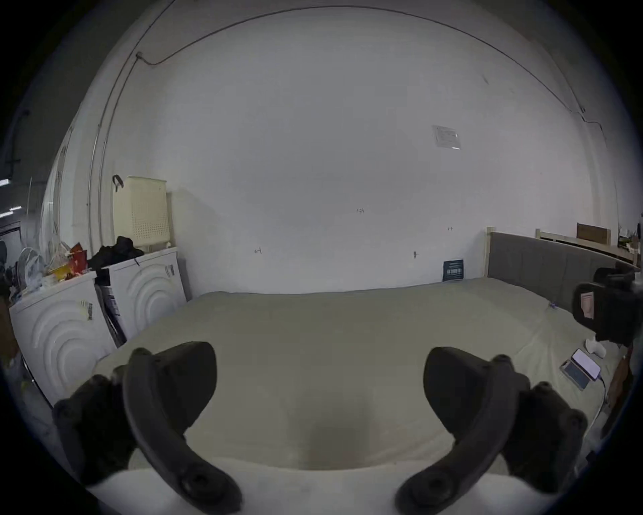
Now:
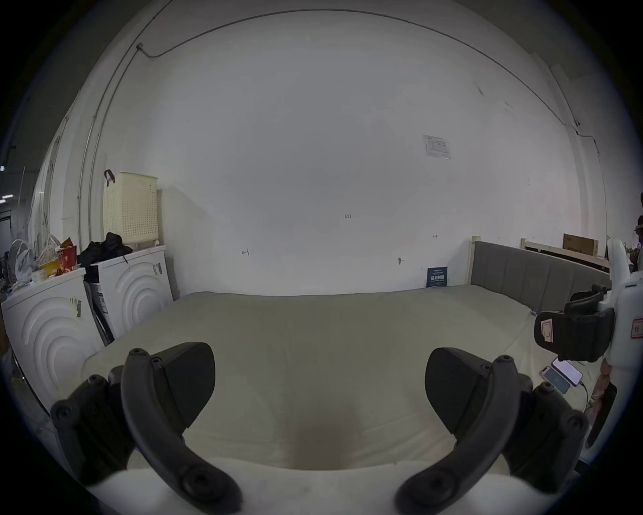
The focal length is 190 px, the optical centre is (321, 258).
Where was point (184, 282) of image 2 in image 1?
[198, 283]
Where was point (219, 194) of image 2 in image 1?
[228, 194]
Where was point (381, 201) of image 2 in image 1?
[393, 194]
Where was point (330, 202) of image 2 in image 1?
[341, 197]
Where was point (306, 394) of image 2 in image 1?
[319, 394]
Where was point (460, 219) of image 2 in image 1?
[474, 210]
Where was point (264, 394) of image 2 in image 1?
[275, 394]
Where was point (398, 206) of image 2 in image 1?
[410, 199]
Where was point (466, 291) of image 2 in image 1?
[483, 284]
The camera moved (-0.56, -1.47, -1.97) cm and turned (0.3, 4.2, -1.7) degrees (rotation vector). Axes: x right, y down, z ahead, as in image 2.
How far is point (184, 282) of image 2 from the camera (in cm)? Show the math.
In image 1: (198, 283)
Lens distortion: too large to triangulate
Estimated depth ~ 115.1 cm
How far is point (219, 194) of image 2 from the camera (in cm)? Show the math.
In image 1: (228, 194)
Lens distortion: too large to triangulate
Estimated depth ~ 105.7 cm
